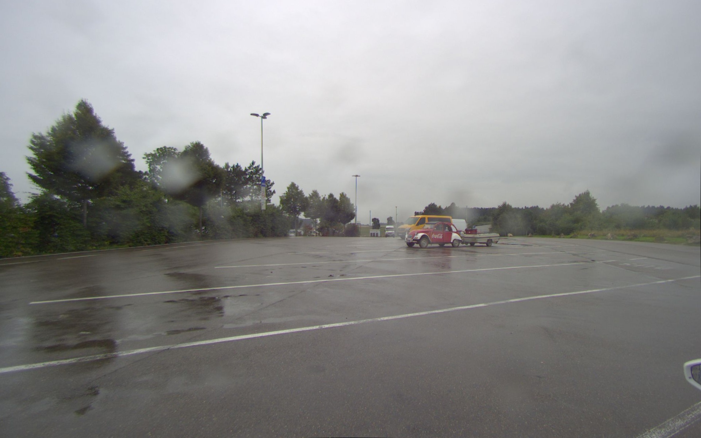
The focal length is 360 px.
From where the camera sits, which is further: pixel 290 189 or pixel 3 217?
pixel 290 189

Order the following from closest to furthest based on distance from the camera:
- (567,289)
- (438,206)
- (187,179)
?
(567,289)
(187,179)
(438,206)

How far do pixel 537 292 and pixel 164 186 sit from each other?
881 inches

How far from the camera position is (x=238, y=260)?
12159mm

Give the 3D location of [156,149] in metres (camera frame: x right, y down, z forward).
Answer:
(-31.42, -11.09, 57.48)

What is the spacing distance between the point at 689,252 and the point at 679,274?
1002cm

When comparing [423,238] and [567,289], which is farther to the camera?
[423,238]

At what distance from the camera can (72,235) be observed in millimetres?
15528

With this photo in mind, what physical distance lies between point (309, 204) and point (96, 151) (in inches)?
1146

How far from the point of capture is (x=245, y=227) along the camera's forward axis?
92.8 feet

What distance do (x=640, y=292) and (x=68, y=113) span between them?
2184 cm

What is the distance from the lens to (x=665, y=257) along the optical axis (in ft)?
52.4

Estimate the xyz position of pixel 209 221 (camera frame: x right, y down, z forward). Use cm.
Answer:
(-995, 1, 2488)

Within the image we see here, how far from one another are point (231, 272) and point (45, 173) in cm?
1156

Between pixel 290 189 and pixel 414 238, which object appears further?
pixel 290 189

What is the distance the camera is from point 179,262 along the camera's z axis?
11475mm

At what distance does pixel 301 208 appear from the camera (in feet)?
125

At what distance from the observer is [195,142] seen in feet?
78.2

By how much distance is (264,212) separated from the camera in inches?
1229

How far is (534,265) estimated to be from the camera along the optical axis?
1232 cm

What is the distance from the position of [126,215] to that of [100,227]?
1.42 meters

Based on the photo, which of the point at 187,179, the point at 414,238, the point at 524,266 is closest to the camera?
the point at 524,266

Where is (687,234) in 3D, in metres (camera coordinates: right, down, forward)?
(23.46, 0.90, 25.21)
